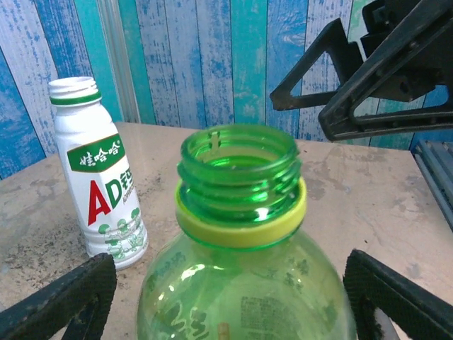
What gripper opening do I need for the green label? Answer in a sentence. It's about 2.7 centimeters across.
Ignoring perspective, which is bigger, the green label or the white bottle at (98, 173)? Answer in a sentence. The white bottle comes out bigger.
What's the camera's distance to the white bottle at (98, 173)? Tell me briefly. Maybe 24.7 centimeters.
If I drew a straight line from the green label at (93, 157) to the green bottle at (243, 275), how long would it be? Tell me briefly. Roughly 20.5 centimeters in a straight line.
